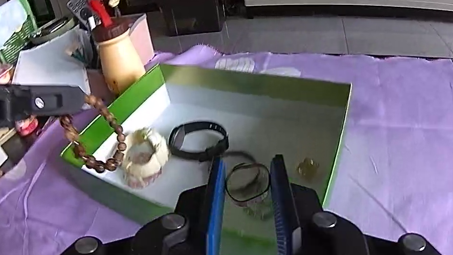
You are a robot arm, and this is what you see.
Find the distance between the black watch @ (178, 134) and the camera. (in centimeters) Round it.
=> 35 centimeters
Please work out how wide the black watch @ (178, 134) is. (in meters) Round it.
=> 0.07 meters
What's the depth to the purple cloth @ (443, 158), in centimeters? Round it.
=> 29 centimeters
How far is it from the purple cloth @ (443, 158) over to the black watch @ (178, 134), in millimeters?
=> 329 millimeters
